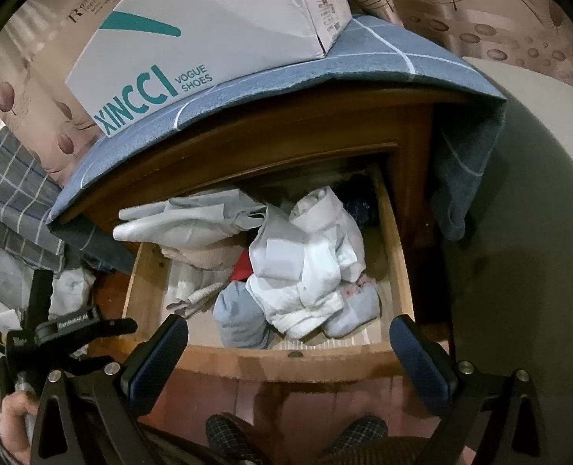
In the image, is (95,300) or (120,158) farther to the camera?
(95,300)

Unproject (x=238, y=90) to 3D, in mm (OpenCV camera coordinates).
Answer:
(-27, -81, 116)

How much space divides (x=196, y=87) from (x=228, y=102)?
92mm

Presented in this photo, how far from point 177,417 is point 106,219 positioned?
0.606 m

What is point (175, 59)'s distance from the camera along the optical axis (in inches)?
5.73

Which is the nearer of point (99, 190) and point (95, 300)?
point (99, 190)

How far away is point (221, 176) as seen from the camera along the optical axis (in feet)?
0.755

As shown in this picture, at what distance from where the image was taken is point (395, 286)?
8.46 inches

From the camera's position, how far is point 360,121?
16.9cm

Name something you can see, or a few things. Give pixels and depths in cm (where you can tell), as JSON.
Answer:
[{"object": "wooden cabinet", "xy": [290, 137], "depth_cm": 18.7}, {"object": "blue cloth", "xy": [290, 86], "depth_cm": 10.5}, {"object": "drawer", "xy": [400, 277], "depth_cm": 20.3}, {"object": "shoe box", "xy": [196, 40]}]

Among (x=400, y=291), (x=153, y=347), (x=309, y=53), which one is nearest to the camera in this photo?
(x=153, y=347)

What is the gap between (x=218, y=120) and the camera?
0.152 metres

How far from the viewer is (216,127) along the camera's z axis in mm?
152

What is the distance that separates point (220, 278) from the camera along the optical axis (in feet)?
1.084

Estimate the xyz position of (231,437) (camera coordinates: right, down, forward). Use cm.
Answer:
(-12.3, 45.4, 37.5)

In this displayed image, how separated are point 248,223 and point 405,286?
6.64 inches

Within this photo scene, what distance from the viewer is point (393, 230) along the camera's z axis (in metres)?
0.230

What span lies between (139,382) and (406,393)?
21.94 inches
